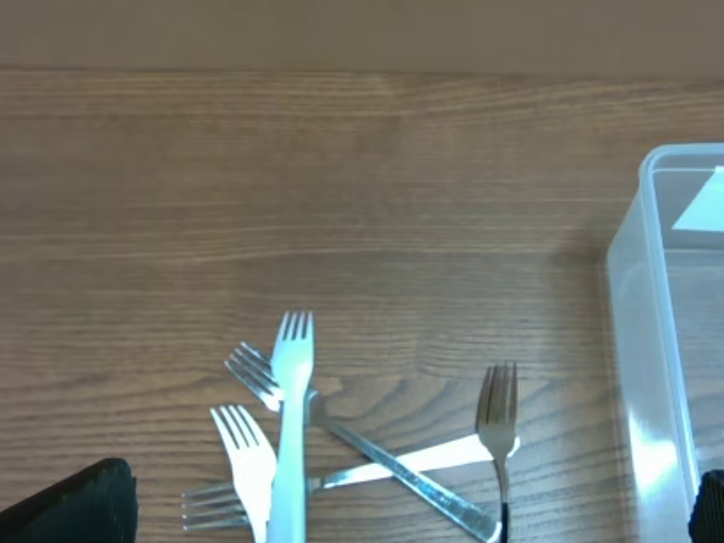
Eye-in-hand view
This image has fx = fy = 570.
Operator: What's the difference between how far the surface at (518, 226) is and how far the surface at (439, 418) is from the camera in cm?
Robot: 5.6 cm
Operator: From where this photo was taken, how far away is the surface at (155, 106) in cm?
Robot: 47.3 cm
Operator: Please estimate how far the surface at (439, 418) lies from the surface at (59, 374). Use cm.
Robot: 24.1 cm
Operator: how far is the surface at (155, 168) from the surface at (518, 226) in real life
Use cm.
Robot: 27.2 cm
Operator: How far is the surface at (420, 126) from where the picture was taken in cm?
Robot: 44.8 cm
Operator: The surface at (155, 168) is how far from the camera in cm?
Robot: 44.5 cm
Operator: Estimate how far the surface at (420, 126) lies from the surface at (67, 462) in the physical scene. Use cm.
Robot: 33.0 cm
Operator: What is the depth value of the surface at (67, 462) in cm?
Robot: 35.1 cm
